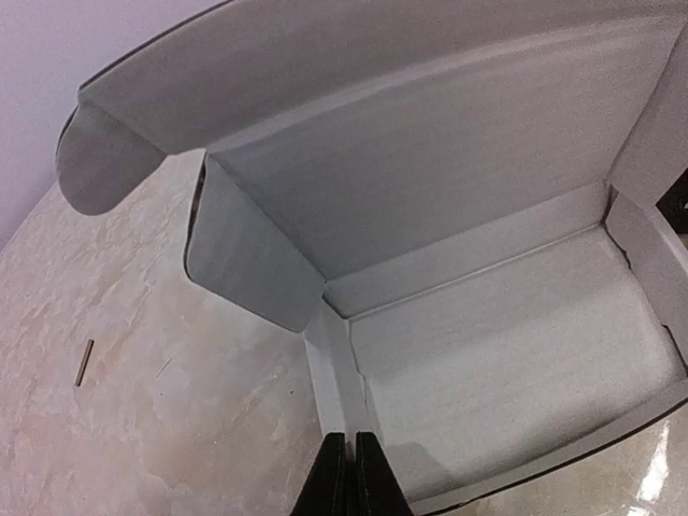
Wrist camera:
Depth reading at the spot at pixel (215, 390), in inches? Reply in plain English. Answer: Judging by eye, the spot at pixel (215, 390) is 5.9 inches from the camera.
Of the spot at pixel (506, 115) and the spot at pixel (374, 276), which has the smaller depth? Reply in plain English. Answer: Of the spot at pixel (506, 115) and the spot at pixel (374, 276), the camera is closer to the spot at pixel (506, 115).
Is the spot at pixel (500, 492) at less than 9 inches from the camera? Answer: Yes
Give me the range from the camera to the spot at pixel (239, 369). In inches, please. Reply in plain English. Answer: The camera depth at the spot at pixel (239, 369) is 6.0 inches.
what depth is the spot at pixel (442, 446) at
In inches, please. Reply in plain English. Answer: Judging by eye, the spot at pixel (442, 446) is 4.4 inches from the camera.
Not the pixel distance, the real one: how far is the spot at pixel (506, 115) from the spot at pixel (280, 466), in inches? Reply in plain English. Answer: The 3D distance between the spot at pixel (506, 115) and the spot at pixel (280, 466) comes to 5.3 inches.
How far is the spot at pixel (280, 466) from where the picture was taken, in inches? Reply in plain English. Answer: Measured from the camera, the spot at pixel (280, 466) is 4.9 inches away.
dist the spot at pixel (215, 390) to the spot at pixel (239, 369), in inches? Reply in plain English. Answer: Taking depth into account, the spot at pixel (215, 390) and the spot at pixel (239, 369) are 0.6 inches apart.
